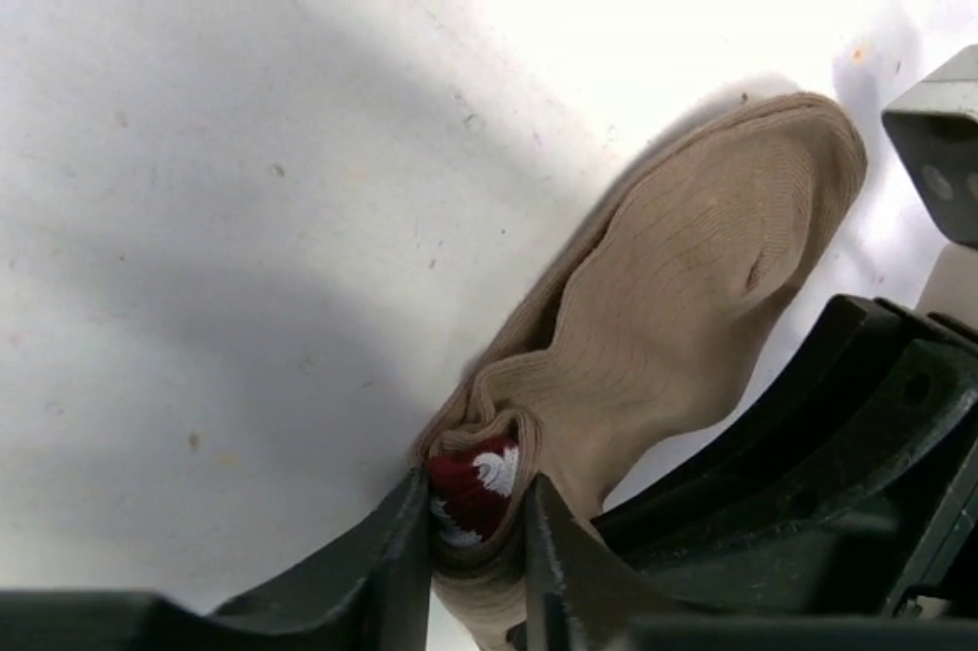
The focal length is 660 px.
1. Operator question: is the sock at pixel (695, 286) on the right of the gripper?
yes
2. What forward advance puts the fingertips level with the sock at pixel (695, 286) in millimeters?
about 48mm
